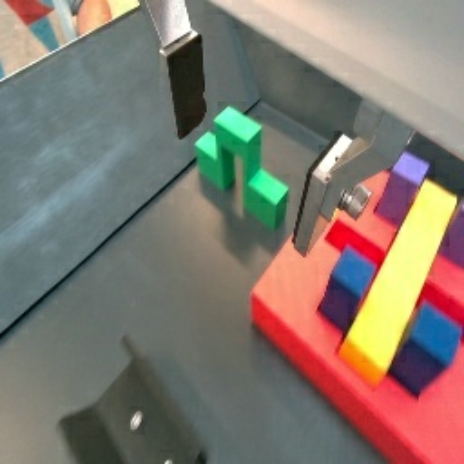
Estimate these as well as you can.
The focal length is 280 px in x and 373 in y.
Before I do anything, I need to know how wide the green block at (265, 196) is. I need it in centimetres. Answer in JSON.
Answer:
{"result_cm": 6.1}
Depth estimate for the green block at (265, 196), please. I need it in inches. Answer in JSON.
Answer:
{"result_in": 15.4}
